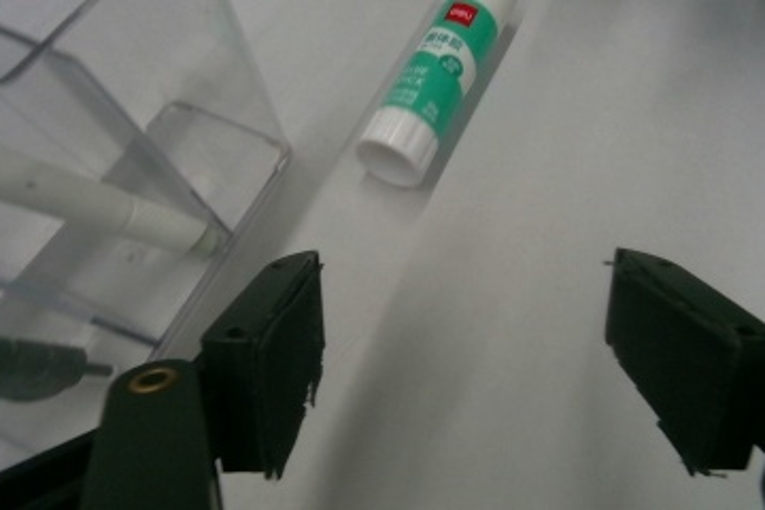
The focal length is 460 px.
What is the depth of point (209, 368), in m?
0.07
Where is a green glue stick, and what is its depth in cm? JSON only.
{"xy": [413, 115], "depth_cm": 14.8}
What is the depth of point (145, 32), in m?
0.09
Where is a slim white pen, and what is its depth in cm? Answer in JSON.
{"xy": [98, 205], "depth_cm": 10.1}
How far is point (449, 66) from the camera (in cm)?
15.7
